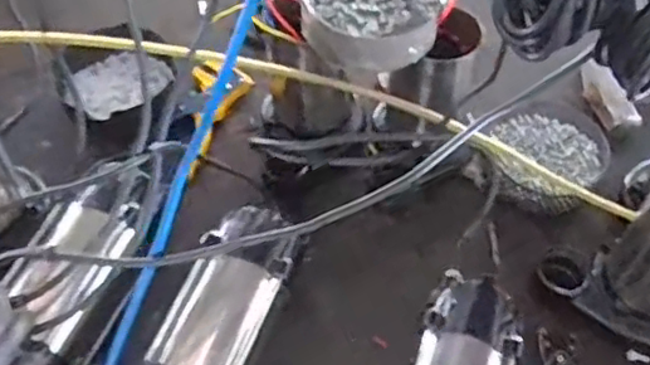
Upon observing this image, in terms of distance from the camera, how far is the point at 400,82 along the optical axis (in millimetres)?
769

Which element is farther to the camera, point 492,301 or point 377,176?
point 377,176

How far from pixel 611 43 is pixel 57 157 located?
0.62 metres

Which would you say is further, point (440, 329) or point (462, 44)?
point (462, 44)

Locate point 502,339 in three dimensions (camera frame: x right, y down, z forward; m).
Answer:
(0.154, 0.136, 0.630)

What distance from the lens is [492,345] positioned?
62.8cm

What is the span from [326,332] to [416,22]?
1.085 feet

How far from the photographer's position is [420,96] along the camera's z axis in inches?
30.26

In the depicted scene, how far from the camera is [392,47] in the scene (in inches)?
26.98

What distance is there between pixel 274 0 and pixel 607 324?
46.0cm

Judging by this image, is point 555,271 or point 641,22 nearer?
point 641,22

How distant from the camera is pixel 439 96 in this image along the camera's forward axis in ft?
2.52

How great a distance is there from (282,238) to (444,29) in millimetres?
291

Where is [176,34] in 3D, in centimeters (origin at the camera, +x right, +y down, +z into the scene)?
(-20.6, -20.5, 101.3)

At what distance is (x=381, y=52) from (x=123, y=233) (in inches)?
11.70

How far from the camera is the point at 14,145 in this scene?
0.84 meters

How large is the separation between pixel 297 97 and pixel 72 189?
0.26m

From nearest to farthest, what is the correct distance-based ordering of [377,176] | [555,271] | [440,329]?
[440,329] < [555,271] < [377,176]

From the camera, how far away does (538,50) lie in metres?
0.51

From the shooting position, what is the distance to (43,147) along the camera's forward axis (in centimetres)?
84.3

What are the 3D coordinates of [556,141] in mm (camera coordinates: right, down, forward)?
(274, -48, 858)

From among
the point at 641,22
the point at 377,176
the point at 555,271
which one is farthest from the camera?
the point at 377,176

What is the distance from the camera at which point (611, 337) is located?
28.16 inches
